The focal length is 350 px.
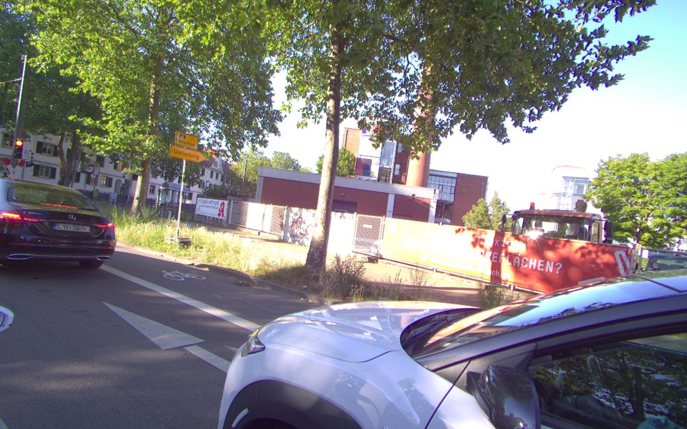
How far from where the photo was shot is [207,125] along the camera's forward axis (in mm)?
21366

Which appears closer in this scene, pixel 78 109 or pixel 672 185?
pixel 672 185

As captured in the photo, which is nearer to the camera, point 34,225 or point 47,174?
point 34,225

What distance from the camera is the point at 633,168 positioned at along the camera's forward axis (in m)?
25.5

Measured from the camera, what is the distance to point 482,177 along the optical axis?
62.2 metres

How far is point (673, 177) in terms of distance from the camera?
74.2ft

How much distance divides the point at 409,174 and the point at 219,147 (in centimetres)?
3937

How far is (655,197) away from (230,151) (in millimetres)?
28930

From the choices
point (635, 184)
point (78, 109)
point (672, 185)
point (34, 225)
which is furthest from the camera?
point (78, 109)

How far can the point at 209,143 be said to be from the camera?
19821 mm

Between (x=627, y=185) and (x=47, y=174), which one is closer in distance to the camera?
(x=627, y=185)

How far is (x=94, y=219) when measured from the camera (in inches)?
232

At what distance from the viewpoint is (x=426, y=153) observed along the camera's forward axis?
9.96 metres

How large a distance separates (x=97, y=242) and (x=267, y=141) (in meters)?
13.2

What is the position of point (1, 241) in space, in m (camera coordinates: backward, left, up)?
(-5.02, 4.88, -0.24)

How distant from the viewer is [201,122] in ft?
60.6

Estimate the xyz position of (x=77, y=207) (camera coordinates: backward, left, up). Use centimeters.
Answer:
(-608, 461, 27)

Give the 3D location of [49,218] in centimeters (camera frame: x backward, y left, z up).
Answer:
(-539, 451, 7)

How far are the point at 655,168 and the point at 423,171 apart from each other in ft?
107

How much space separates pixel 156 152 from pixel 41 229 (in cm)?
1046

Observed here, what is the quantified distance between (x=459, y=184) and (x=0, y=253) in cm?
6299

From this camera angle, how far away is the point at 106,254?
603 centimetres

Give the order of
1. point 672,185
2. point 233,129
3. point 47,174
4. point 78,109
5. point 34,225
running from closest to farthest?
point 34,225, point 233,129, point 672,185, point 78,109, point 47,174
